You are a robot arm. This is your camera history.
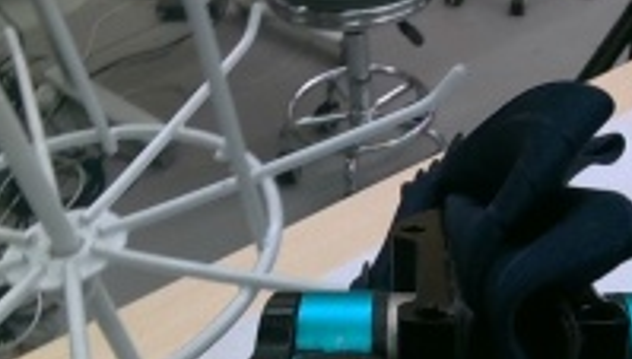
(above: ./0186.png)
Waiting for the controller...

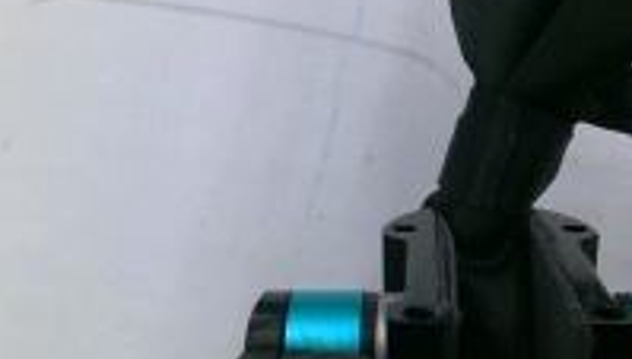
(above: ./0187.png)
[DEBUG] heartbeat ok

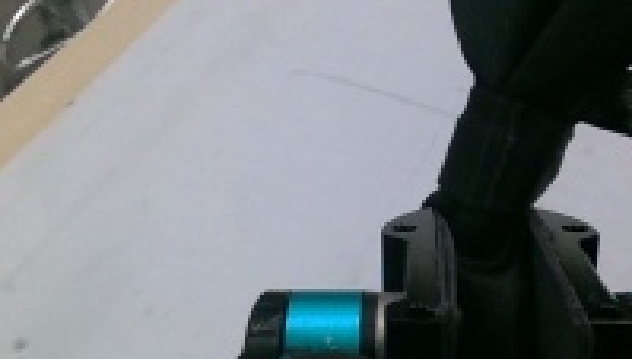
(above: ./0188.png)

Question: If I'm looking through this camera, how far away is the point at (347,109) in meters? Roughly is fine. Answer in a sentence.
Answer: It's roughly 0.4 m from the lens.

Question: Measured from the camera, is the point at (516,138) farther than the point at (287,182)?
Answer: No.

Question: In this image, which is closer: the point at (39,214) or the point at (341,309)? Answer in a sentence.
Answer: The point at (341,309) is nearer.

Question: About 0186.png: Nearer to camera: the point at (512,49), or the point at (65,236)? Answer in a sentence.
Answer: The point at (65,236) is closer to the camera.

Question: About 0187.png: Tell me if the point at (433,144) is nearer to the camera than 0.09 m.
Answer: No.

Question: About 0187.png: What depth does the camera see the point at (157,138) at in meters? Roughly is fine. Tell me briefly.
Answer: Depth: 0.2 m.

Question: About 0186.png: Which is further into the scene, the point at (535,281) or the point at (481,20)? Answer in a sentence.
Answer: The point at (481,20) is deeper.

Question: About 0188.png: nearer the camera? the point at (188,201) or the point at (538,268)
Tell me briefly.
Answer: The point at (538,268), it seems.

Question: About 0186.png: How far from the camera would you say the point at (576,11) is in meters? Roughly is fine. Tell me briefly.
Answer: Roughly 2.0 m.

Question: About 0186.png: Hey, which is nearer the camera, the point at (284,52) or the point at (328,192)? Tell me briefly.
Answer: The point at (328,192).

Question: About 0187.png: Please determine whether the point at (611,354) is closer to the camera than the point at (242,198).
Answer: Yes.

